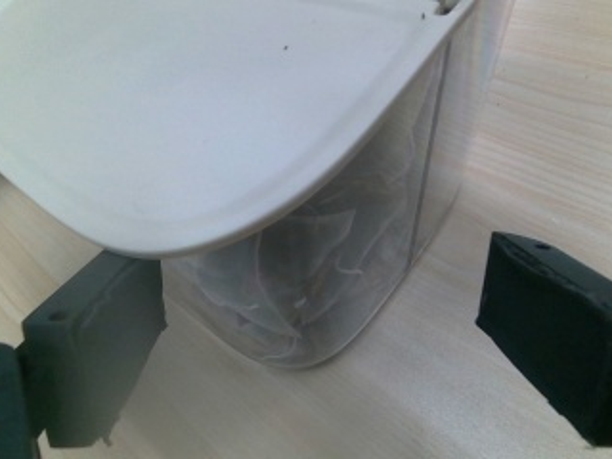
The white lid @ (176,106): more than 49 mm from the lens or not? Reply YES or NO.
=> YES.
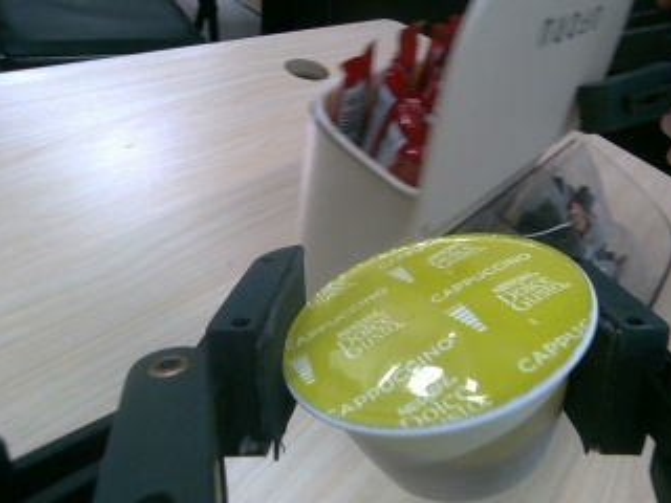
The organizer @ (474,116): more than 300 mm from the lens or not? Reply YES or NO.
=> NO.
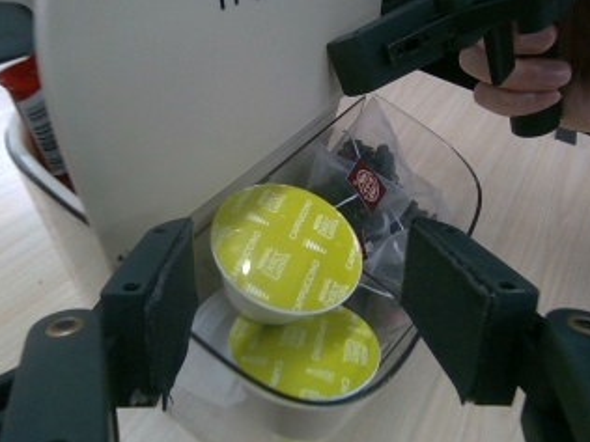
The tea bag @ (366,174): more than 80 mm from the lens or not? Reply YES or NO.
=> YES.
